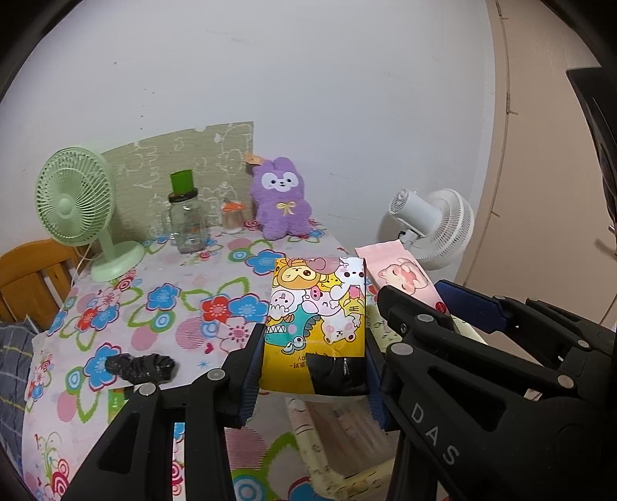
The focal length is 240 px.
The yellow cartoon tissue pack measures 1.7 inches across.
Checking the purple plush bunny against the black scrunchie, the farther from the camera turns out to be the purple plush bunny.
The photo places the flowered worktop at a depth of 13.8 inches.
Looking through the camera, the yellow cartoon tissue pack is about 4.1 inches away.
